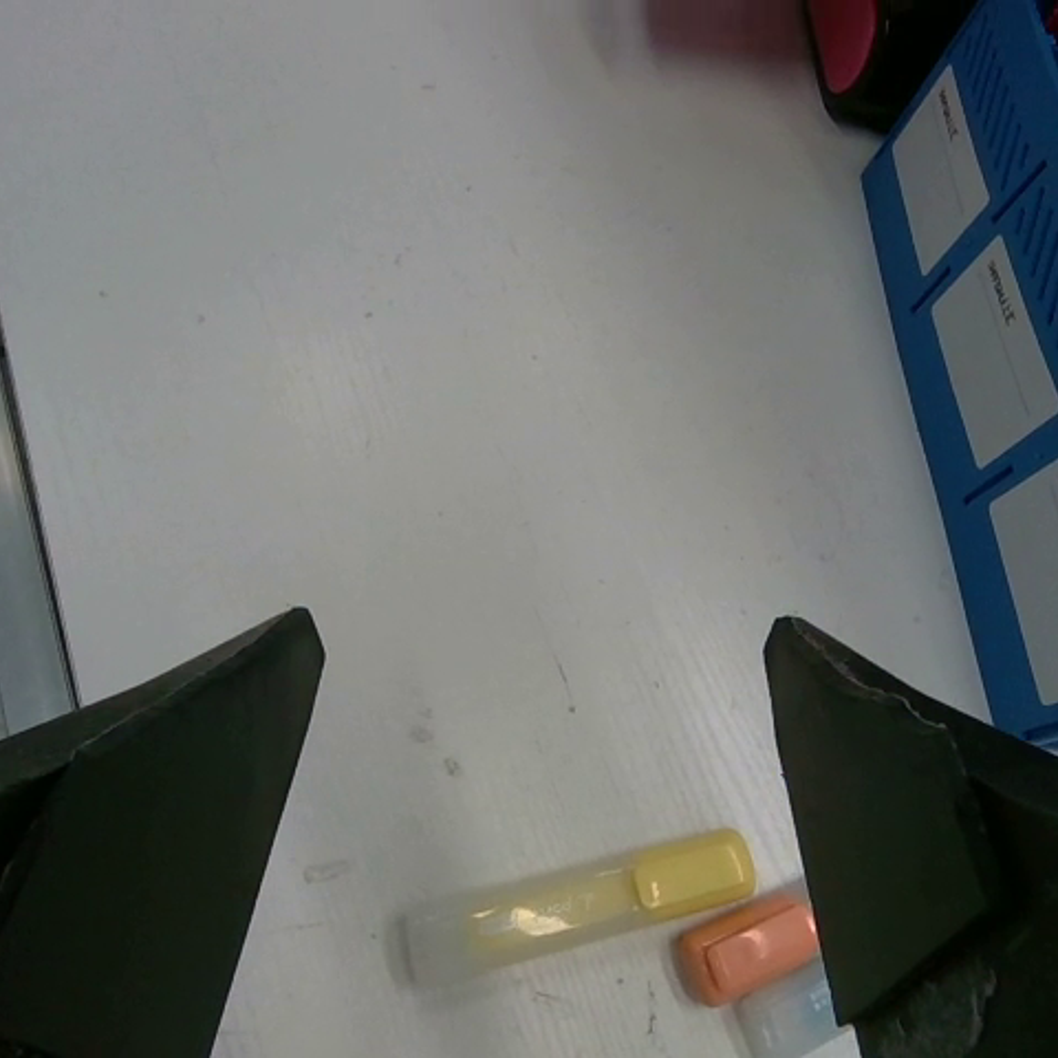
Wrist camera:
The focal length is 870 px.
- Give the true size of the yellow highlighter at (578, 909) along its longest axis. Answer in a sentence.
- My estimate is 4.8 inches.
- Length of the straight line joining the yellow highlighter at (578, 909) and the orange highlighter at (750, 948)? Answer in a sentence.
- I get 2.3 inches.
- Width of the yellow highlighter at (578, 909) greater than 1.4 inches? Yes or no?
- no
